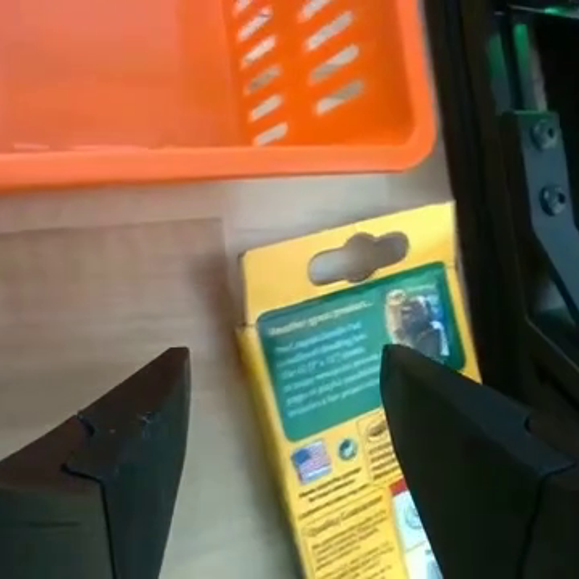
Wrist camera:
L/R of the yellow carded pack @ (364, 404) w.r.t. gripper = Right
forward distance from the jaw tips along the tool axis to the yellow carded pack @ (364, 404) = 1 inch
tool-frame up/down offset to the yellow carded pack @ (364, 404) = Down: 1 inch
